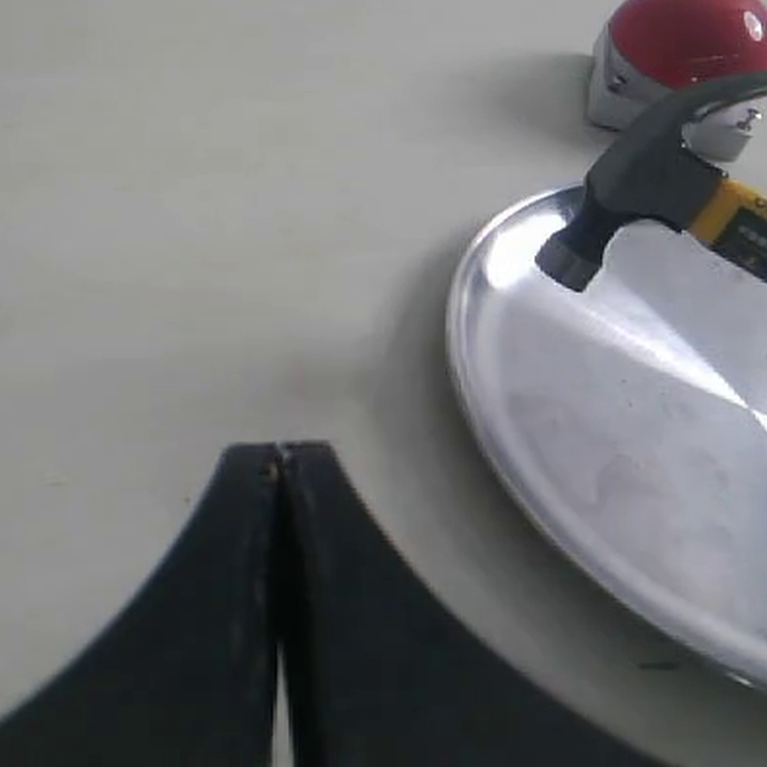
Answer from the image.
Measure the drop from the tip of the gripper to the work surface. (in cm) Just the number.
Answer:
18.6
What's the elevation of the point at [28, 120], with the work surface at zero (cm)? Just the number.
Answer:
0.0
